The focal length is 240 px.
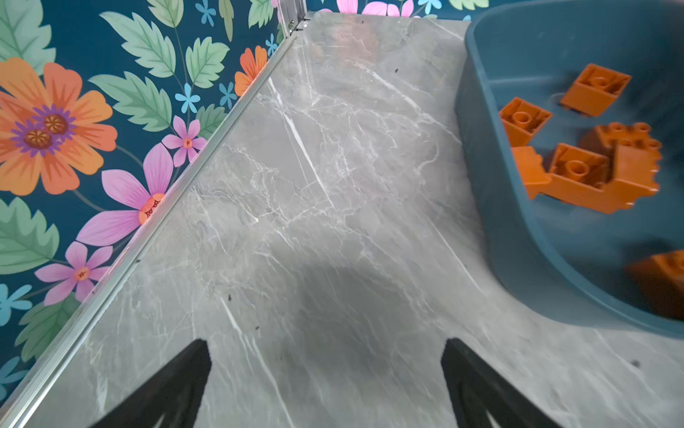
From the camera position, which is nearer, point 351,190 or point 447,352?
point 447,352

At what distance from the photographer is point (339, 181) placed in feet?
0.731

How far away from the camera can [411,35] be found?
323 mm

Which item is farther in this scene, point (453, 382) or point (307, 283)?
point (307, 283)

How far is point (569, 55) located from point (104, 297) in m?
0.468

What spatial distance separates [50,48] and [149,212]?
152 millimetres

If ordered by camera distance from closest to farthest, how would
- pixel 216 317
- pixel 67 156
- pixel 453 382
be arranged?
pixel 453 382, pixel 216 317, pixel 67 156

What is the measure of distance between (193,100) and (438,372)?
360 mm

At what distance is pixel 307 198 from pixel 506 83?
0.226m

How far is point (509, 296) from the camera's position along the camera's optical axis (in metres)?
0.164

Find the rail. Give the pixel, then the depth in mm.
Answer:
(179, 186), 265 mm

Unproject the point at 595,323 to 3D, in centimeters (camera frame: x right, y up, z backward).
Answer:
(14.2, -5.4, -12.8)

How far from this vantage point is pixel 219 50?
31.2 cm

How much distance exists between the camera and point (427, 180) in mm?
210

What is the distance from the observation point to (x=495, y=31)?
0.216 m

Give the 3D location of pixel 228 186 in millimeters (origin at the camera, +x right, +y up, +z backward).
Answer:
(-104, 28, -246)

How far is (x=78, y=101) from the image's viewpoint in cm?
21.4

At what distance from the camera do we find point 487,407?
6.9 centimetres
